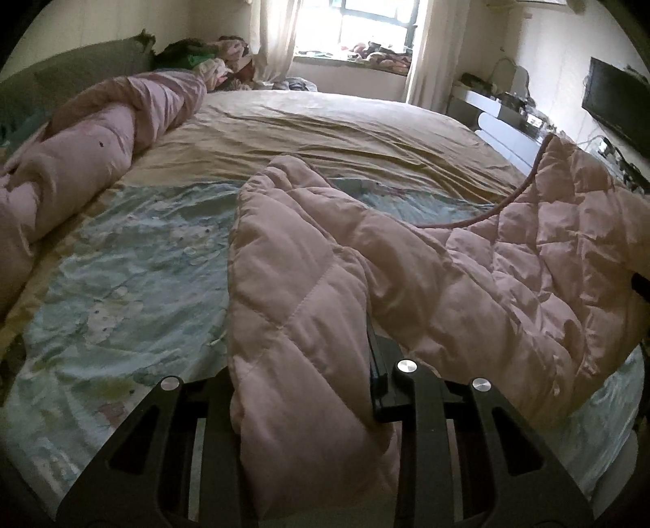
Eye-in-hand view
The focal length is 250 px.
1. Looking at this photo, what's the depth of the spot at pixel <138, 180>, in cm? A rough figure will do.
48
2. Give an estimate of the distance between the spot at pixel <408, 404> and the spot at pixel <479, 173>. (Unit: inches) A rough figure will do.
33
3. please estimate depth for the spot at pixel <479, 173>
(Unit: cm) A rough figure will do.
67
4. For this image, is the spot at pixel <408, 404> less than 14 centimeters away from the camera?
yep
